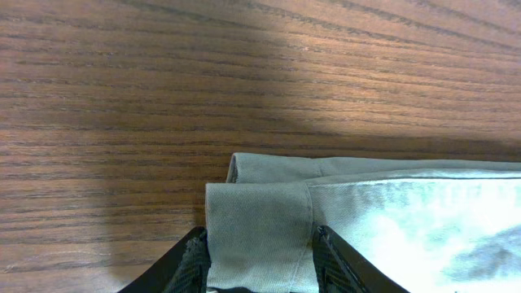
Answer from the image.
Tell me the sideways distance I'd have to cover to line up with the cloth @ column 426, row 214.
Right 78 mm

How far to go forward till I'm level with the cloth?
~27 mm

